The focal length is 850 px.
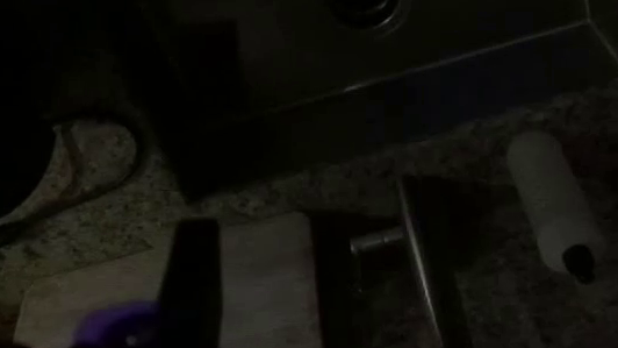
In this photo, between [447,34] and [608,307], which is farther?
[447,34]

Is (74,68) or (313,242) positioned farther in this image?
(313,242)

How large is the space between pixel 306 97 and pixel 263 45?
0.092 m

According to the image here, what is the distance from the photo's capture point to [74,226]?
1.040 meters

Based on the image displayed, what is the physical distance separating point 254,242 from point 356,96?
23.9cm

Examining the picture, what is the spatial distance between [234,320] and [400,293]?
0.192 metres

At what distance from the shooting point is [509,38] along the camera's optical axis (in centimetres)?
108.3

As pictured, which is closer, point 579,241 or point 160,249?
point 579,241

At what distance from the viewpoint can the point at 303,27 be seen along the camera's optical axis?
1.071m

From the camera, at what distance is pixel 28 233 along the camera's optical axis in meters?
1.045

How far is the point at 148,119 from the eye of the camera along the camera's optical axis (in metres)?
0.955

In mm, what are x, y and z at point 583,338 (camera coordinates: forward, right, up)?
(864, 277, -165)

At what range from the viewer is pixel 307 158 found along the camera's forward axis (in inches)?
40.82

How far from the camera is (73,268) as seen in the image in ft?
3.544

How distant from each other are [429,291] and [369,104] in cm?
44.7

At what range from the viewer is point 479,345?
894 millimetres

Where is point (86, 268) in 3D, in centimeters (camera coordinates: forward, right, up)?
(107.4, -28.2, -11.9)

